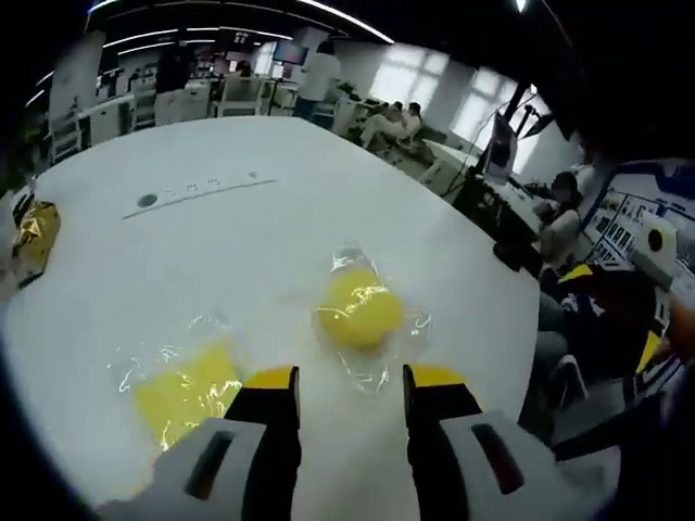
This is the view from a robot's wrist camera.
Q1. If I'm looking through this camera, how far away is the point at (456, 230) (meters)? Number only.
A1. 0.512

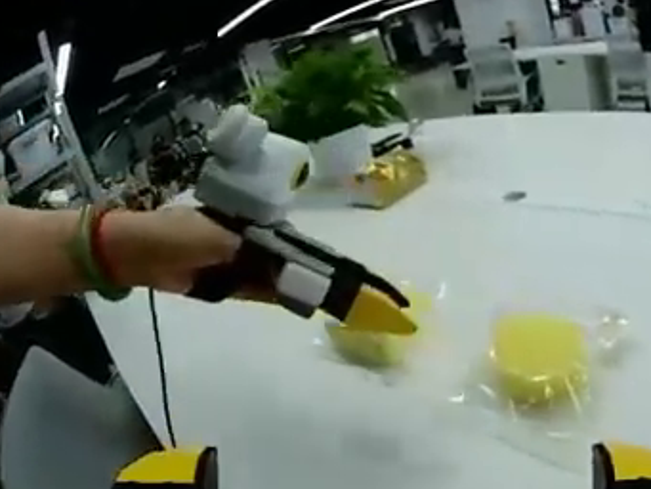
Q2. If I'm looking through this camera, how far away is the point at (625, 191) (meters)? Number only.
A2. 0.480

